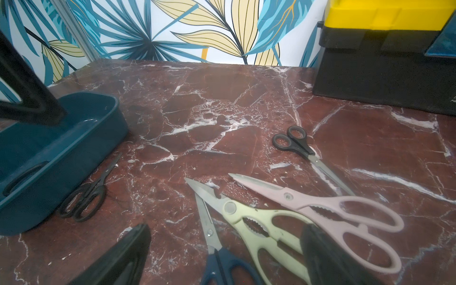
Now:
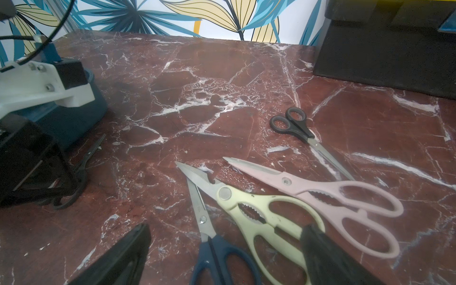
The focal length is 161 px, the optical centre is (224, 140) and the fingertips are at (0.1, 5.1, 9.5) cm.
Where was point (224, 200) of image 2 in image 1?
[229, 214]
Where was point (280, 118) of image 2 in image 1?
[281, 136]
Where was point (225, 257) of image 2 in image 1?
[231, 269]
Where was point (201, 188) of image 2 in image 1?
[208, 203]
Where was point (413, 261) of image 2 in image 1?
[416, 277]
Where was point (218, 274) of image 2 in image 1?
out of view
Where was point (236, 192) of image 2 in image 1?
[241, 207]
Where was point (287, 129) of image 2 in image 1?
[289, 146]
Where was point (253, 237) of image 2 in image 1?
[257, 250]
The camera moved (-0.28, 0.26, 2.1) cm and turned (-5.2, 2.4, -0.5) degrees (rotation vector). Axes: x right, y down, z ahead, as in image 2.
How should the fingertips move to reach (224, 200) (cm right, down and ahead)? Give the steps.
Same point in image 1: (229, 214)
Lens distortion: small
Without the rotation = (229, 214) rotated by (5.2, -2.4, 0.5) degrees = (222, 197)
Disparity in y = 197 - 200 = -3 px, too small to triangulate
Depth by eye: about 19.3 cm
Right of the camera: about 0.1 cm
Down from the camera: about 6.7 cm
From the fingertips = (right, down, depth) - fingertips = (0.1, 6.7, 19.3) - (0.1, 5.1, 9.5) = (0.0, 1.6, 9.8) cm
Would the fingertips close on that exact spot? no
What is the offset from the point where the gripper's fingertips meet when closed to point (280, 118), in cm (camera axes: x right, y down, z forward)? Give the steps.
Same point in image 1: (281, 136)
Lens distortion: small
Without the rotation = (281, 136) rotated by (5.2, -2.4, 0.5) degrees = (274, 122)
Disparity in x = 274 - 280 = -6 px, too small to triangulate
Depth by eye: about 27.2 cm
Right of the camera: about 9.5 cm
Down from the camera: about -3.4 cm
From the fingertips = (right, down, depth) - fingertips = (9.5, -3.4, 27.2) - (0.1, 5.1, 9.5) = (9.4, -8.5, 17.7) cm
Would the fingertips close on that exact spot? no
